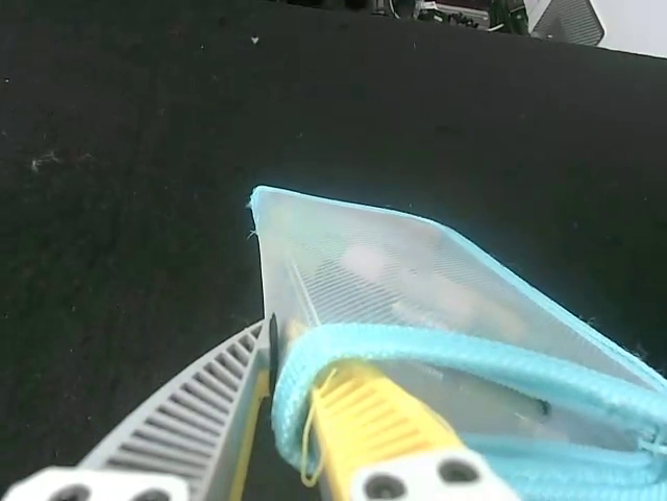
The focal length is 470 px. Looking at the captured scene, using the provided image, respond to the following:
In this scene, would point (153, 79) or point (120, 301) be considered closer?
point (120, 301)

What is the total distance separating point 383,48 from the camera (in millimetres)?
424

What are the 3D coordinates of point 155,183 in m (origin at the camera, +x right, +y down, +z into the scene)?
(-0.111, -0.041, 0.319)

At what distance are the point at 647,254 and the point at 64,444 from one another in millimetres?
386

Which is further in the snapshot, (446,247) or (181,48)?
(181,48)

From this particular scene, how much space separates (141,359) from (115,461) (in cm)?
18.7

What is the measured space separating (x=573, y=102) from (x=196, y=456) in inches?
17.31

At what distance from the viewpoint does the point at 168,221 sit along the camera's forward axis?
30.5 centimetres

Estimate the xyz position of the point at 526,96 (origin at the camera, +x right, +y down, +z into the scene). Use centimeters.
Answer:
(17.7, -12.8, 41.3)

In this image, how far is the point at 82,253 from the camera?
0.287 m

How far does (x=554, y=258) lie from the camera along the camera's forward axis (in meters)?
0.328

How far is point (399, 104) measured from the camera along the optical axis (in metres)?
0.389

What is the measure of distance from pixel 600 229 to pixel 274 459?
277mm

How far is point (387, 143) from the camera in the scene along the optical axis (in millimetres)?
365

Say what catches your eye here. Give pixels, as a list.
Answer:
- stationery (360, 259)

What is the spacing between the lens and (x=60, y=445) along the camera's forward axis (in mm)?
233

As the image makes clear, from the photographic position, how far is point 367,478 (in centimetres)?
7.4
